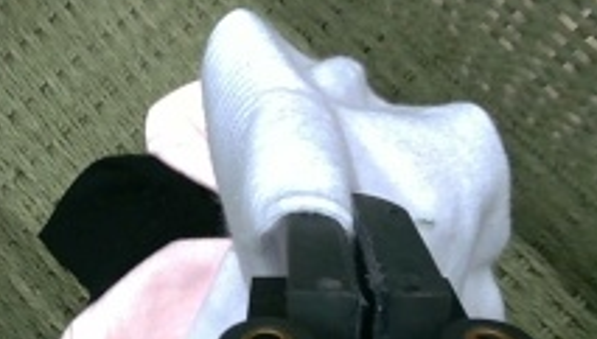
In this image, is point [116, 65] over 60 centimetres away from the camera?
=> No.
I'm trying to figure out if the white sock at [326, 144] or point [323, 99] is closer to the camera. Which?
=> The white sock at [326, 144].
